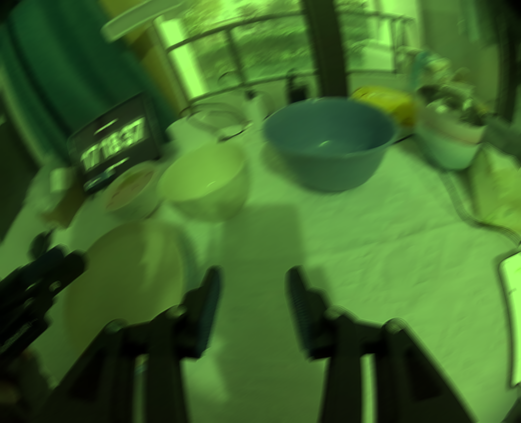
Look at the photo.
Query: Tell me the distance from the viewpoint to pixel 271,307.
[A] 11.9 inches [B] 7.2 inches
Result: [B] 7.2 inches
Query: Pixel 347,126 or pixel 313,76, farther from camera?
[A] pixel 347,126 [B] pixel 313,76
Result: [B] pixel 313,76
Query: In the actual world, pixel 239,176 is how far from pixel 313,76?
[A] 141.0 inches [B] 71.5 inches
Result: [B] 71.5 inches
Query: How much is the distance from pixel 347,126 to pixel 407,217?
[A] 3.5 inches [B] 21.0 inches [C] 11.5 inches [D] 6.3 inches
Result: [D] 6.3 inches
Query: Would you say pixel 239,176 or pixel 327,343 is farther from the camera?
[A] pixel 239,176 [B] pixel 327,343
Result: [A] pixel 239,176
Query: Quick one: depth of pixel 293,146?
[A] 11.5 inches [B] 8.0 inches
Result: [A] 11.5 inches
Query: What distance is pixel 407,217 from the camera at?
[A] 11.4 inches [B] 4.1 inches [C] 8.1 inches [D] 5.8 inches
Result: [C] 8.1 inches
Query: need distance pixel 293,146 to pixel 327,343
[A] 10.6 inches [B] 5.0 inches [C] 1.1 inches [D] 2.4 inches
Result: [A] 10.6 inches
